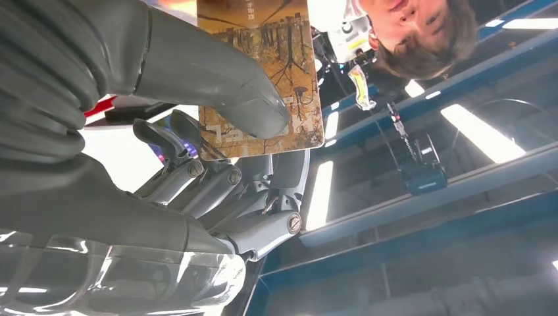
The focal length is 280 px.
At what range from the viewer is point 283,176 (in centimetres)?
13.9

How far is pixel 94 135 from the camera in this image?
1072mm

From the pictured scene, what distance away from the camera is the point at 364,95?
6.051ft
